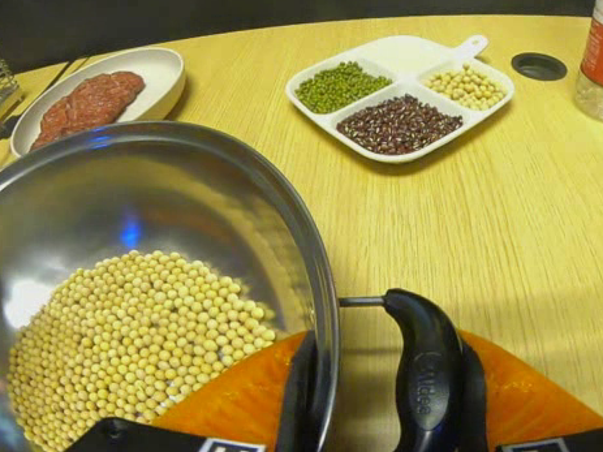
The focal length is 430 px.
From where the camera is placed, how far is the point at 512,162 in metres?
0.257

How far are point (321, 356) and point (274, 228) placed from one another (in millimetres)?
77

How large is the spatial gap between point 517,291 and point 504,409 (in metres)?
0.126

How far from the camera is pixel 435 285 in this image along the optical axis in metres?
0.213

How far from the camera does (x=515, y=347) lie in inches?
7.04

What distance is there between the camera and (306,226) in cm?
15.5

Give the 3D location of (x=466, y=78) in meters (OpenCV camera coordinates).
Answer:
(0.135, -0.137, 0.306)

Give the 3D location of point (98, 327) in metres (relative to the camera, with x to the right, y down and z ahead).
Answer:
(-0.122, 0.071, 0.221)

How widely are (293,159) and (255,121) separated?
7.1 cm

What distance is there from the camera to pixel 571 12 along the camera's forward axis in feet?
1.309

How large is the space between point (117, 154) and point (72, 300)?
10.9 centimetres

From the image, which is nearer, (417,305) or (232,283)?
(417,305)

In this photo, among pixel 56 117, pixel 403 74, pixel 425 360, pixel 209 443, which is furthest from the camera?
pixel 56 117

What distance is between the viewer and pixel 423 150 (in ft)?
0.838

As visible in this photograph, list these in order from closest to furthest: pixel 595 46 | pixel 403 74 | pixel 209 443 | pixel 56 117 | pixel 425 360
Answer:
pixel 209 443 < pixel 425 360 < pixel 595 46 < pixel 403 74 < pixel 56 117

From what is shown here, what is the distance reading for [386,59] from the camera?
348 mm

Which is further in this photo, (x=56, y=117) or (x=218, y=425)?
(x=56, y=117)

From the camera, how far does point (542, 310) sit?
0.186m

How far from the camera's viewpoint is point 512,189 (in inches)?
9.52

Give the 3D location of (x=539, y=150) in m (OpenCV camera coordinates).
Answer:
(0.169, -0.057, 0.258)

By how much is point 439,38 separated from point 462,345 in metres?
0.396

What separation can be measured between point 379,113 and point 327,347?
224mm
